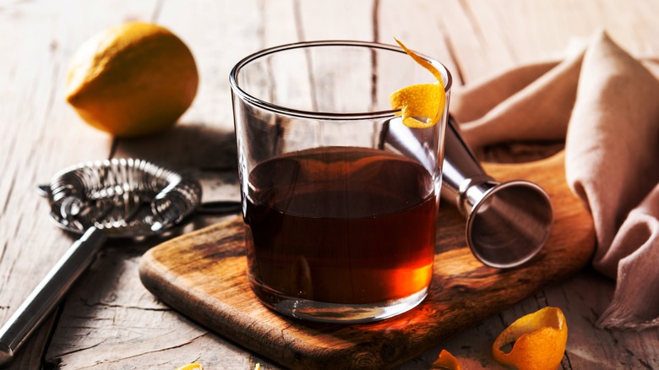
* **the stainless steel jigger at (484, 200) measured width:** 3 centimetres
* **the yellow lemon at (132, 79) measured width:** 6 centimetres
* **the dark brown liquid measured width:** 7 centimetres
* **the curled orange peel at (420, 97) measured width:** 2 centimetres
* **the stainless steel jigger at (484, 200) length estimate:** 9 centimetres
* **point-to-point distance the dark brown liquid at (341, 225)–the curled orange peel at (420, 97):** 6 centimetres
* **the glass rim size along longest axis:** 8 centimetres
